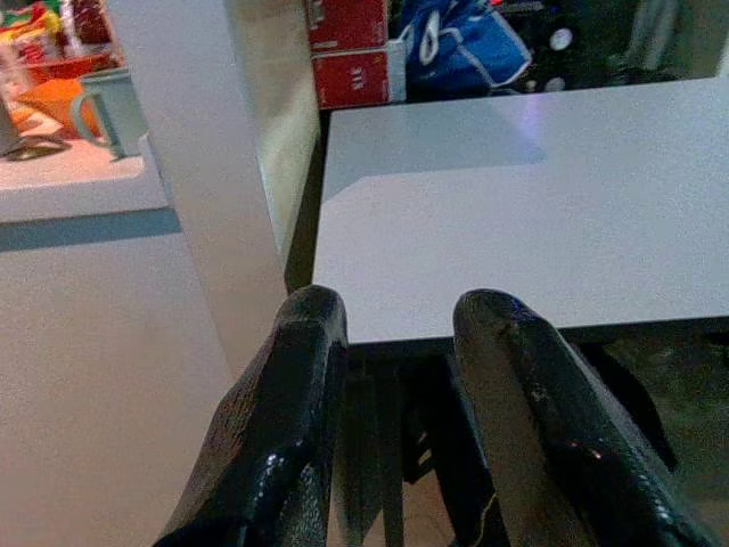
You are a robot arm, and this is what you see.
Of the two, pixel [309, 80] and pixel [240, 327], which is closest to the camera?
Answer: Pixel [240, 327]
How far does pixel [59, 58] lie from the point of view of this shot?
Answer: 76.7 centimeters
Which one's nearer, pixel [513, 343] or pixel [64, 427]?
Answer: Pixel [513, 343]
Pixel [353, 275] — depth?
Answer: 38.5 centimeters
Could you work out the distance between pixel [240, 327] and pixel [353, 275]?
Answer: 19.2 centimeters
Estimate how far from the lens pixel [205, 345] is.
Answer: 53.6 centimeters
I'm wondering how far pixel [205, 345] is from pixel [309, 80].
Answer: 49.8 centimeters
